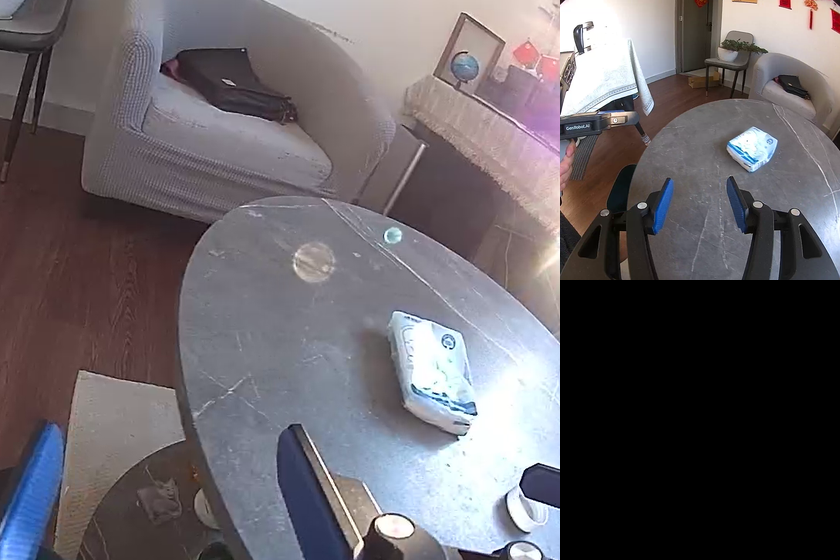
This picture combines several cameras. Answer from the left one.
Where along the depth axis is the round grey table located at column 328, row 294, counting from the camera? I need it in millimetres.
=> I'd say 312 mm.
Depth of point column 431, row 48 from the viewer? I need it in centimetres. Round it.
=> Close to 161 cm.
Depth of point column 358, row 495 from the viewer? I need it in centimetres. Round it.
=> Point column 358, row 495 sits about 9 cm away.
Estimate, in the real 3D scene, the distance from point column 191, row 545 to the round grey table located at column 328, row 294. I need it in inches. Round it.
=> Just about 15 in.
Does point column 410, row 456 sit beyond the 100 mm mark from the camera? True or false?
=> true
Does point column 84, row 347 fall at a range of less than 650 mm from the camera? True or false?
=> false
